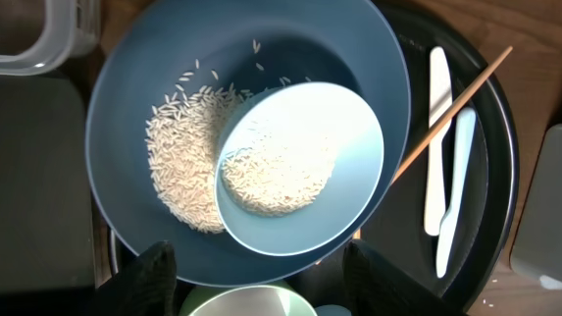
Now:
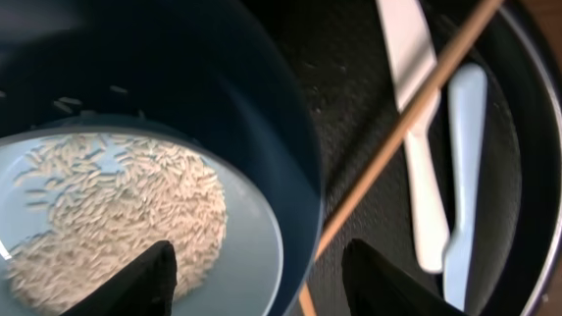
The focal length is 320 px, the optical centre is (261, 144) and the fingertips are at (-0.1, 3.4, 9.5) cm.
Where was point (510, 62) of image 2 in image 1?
[488, 111]
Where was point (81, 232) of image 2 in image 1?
[265, 152]
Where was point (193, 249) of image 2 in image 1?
[311, 180]
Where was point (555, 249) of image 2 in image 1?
[505, 229]
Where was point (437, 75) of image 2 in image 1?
[451, 110]
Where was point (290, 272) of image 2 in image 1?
[381, 184]
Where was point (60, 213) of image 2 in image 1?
[259, 138]
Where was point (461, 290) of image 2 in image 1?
[447, 253]
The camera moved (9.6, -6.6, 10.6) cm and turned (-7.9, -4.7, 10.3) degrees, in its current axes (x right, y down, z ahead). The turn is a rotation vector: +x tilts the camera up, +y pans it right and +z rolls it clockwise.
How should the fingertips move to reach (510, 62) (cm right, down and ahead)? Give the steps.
In image 1: (488, 111)
Lens distortion: small
With the camera's turn undone = (488, 111) rotated by (7.9, 4.7, -10.3) degrees = (524, 15)
Shift in y = 15 − 62 = -47 px
Pixels from centre = 15 − 144 = -129 px
Depth = (focal length × move down − pixels from centre × move ahead) ÷ shift = (320 × (-6.6) − (-129) × 10.6) ÷ (-47) = (-2112 − (-1367.4)) ÷ (-47) = -744.6 ÷ (-47) = 15.8 cm
Right of the camera ≈ 12.5 cm
Down from the camera ≈ -4.1 cm
From the fingertips = (right, down, depth) − fingertips = (12.5, -4.1, 15.8) − (-0.1, 3.4, 9.5) = (12.6, -7.5, 6.3) cm
Between the fingers? no
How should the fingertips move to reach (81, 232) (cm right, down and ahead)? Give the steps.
In image 1: (265, 152)
Lens distortion: small
With the camera's turn undone = (265, 152) rotated by (7.9, 4.7, -10.3) degrees = (289, 105)
Shift in x = 289 − 81 = 208 px
Pixels from centre = 289 − 261 = 28 px
Depth = (focal length × move right − pixels from centre × move ahead) ÷ shift = (320 × 9.6 − 28 × 10.6) ÷ 208 = (3072 − 296.8) ÷ 208 = 2775.2 ÷ 208 = 13.3 cm
Right of the camera = (x − centre x) × depth ÷ focal length = (81 − 261) × 13.3 ÷ 320 = -7.5 cm
Down from the camera = (y − centre y) × depth ÷ focal length = (232 − 144) × 13.3 ÷ 320 = 3.7 cm
From the fingertips = (right, down, depth) − fingertips = (-7.5, 3.7, 13.3) − (-0.1, 3.4, 9.5) = (-7.4, 0.3, 3.8) cm
Between the fingers? no
